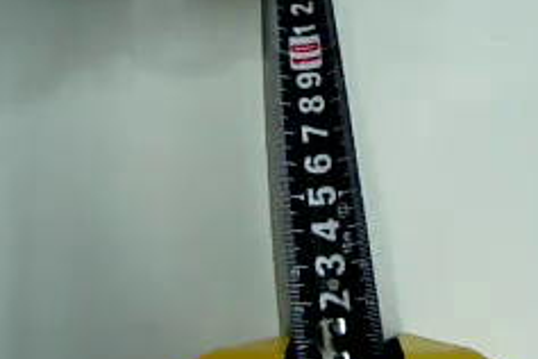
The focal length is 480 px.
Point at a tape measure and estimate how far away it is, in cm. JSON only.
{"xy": [325, 264], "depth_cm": 12.2}
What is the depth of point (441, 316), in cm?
12.9
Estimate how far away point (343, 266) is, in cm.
12.2
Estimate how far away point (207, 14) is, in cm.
18.3
